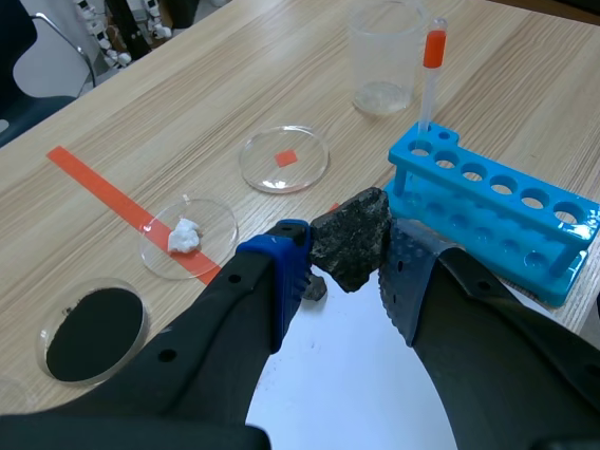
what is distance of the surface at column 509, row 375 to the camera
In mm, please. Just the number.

79

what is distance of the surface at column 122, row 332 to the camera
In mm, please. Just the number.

326

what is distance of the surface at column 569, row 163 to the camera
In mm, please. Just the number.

391

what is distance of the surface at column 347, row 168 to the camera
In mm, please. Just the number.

417

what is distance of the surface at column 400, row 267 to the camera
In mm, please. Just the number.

125

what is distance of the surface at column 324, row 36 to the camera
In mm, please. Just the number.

568

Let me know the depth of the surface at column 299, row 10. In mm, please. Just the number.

617

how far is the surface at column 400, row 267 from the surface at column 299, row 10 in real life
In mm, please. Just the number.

593

